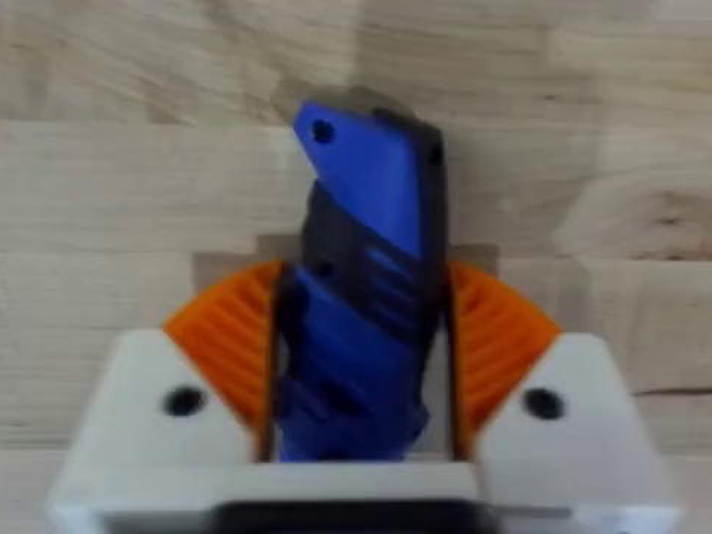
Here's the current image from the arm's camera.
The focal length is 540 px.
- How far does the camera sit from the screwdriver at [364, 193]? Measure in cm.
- The screwdriver at [364, 193] sits about 17.5 cm away.
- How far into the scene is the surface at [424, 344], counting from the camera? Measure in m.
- Looks like 0.187 m.
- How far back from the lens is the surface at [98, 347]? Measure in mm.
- The depth is 217 mm.
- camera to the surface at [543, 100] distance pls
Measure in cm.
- It's roughly 19.0 cm from the lens.
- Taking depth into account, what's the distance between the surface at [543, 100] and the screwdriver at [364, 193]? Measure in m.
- Approximately 0.074 m.
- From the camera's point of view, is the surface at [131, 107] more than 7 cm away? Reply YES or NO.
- YES.
